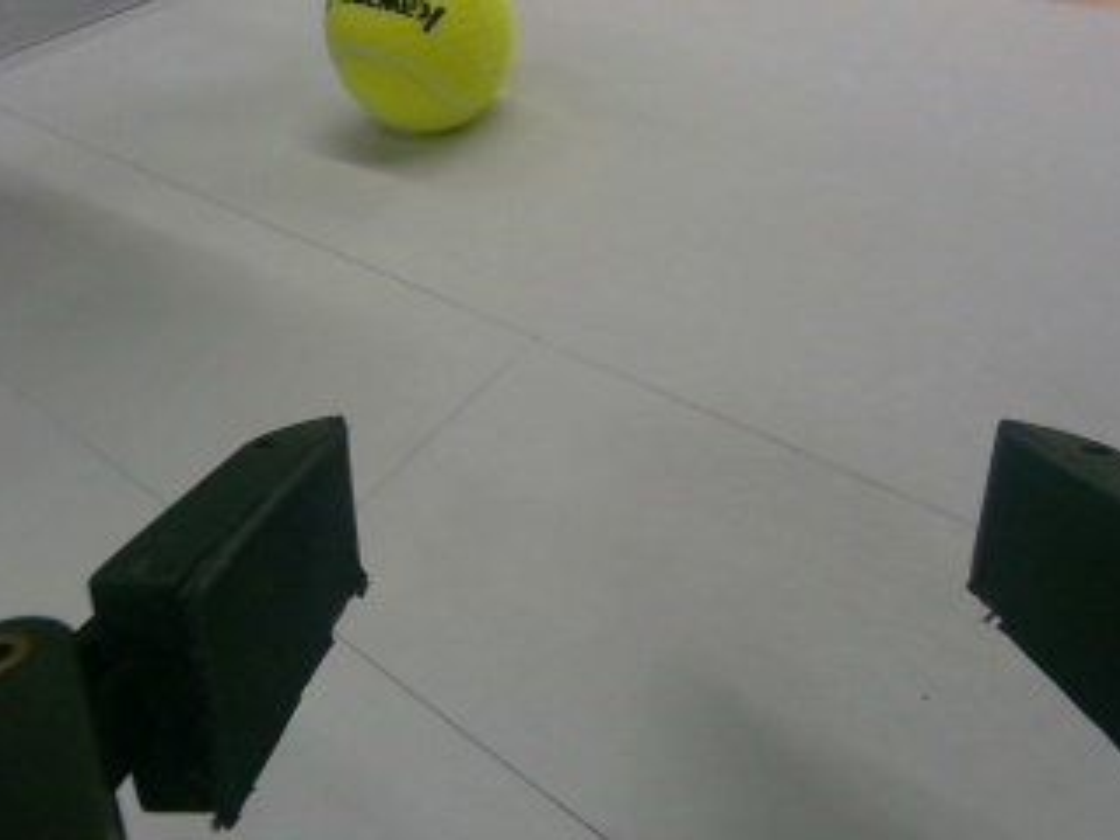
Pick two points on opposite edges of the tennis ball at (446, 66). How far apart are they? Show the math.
True span ≈ 6.1 cm
Opposite edges: (334, 66), (509, 66)
Span in pixels = 509 − 334 = 175 px
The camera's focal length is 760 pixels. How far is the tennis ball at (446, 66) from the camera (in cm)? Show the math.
Depth = focal length × true span / span in pixels = 760 × 6.1 / 175 = 26.5 cm
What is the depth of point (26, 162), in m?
0.30
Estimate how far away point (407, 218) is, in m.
0.26
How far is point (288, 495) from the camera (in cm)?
7.9
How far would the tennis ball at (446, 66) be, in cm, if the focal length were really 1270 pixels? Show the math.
Depth = focal length × true span / span in pixels = 1270 × 6.1 / 175 = 44.3 cm
